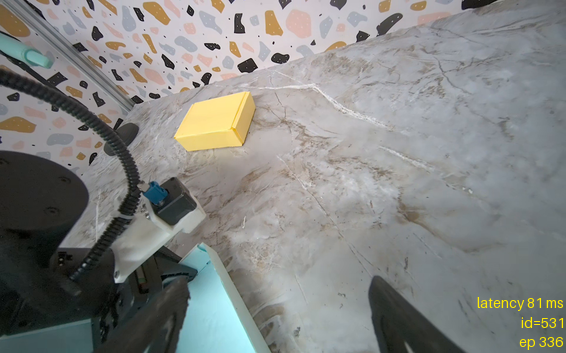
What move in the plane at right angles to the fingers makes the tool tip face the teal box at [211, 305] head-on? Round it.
Relative to where the gripper currently aims, the teal box at [211, 305] lies 8 centimetres left and 16 centimetres down.
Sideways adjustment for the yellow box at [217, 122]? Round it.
The sideways correction needed to align the end effector with the yellow box at [217, 122] is 11 centimetres left.
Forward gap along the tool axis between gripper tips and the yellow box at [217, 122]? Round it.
The forward offset of the yellow box at [217, 122] from the gripper's fingertips along the approach axis is 33 centimetres.
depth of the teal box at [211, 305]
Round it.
The distance between the lens and the teal box at [211, 305] is 25 centimetres.
